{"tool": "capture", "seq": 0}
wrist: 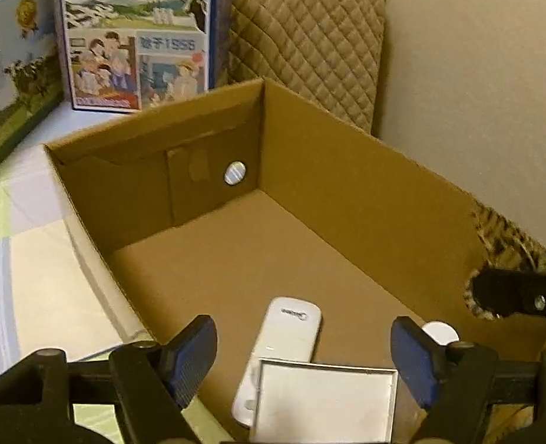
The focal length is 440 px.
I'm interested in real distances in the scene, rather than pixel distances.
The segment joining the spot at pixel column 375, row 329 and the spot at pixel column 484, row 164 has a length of 57.2 centimetres.
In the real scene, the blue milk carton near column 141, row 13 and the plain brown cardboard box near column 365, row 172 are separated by 36.7 centimetres, point to point.
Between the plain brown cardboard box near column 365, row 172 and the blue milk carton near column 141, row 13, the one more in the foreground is the plain brown cardboard box.
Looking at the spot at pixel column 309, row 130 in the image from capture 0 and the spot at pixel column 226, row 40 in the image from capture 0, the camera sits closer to the spot at pixel column 309, row 130 in the image from capture 0.
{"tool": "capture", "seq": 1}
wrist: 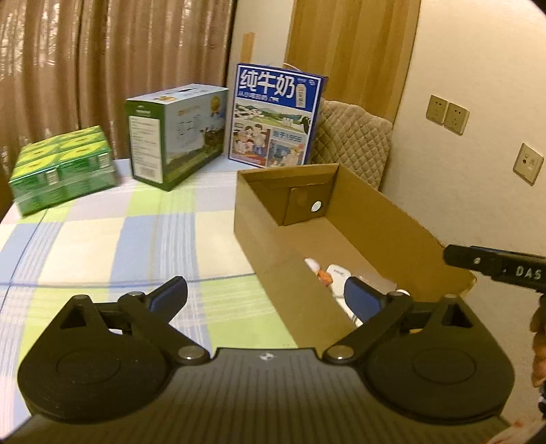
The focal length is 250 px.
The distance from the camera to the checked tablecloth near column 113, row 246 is 39.5 centimetres.
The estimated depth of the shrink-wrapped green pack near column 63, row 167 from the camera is 41.7 centimetres.
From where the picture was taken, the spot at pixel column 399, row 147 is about 88.4 centimetres away.
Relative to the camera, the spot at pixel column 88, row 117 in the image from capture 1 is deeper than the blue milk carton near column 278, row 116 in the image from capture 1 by 48.8 centimetres.
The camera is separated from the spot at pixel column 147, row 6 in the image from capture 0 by 49.5 centimetres.
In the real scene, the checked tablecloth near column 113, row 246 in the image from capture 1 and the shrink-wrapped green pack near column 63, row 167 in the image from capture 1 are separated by 23.2 centimetres, point to point.
